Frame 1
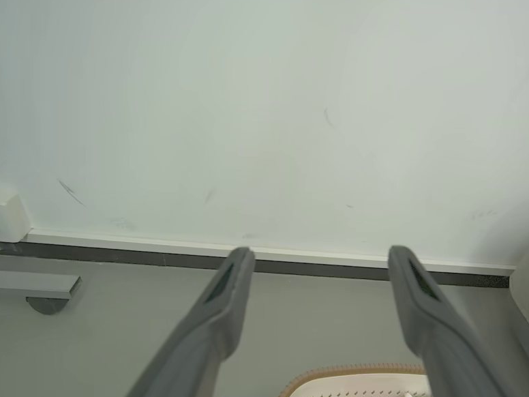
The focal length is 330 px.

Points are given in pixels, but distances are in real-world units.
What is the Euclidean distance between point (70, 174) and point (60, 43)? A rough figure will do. The distance is about 9 in.
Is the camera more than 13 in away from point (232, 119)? Yes
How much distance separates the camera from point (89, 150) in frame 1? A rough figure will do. Depth: 26 in.
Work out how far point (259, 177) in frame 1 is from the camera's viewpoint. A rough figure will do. Somewhere near 26 in.
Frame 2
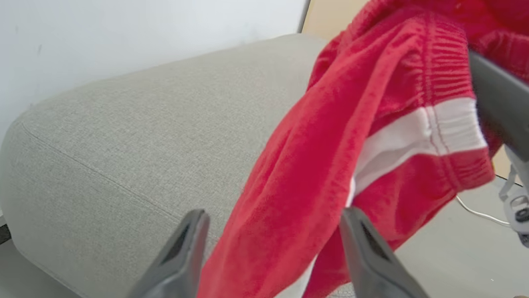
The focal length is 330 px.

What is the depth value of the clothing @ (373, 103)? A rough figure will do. I'd estimate 5 in.
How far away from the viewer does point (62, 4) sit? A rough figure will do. Its depth is about 23 in.
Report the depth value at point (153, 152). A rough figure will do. Somewhere near 16 in.
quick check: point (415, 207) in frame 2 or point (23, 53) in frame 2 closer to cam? point (415, 207) in frame 2
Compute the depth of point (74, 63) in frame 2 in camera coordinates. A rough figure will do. Approximately 25 in.
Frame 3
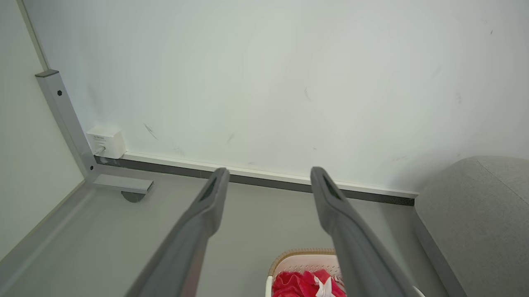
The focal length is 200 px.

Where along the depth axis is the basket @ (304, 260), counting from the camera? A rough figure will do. Roughly 17 in from the viewpoint.
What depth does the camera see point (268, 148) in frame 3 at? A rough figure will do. It's roughly 27 in from the lens.
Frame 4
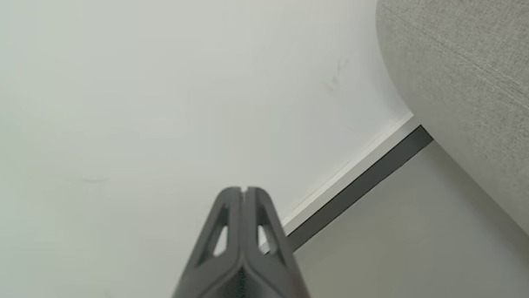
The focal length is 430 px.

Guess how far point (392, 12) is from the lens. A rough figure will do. Roughly 15 in.
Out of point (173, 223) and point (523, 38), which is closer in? The closer one is point (523, 38).
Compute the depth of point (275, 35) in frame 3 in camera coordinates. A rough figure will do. Its depth is about 19 in.
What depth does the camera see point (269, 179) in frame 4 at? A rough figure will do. The depth is 27 in.
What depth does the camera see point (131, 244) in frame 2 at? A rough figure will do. 14 in or so.
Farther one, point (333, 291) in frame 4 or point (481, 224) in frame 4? It's point (333, 291) in frame 4.
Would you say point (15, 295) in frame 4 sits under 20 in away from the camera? No
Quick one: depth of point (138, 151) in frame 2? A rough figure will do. Its depth is about 16 in.
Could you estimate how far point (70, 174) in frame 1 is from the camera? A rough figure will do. The camera is 27 in from point (70, 174) in frame 1.
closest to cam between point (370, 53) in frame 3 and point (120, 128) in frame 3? Closer: point (370, 53) in frame 3
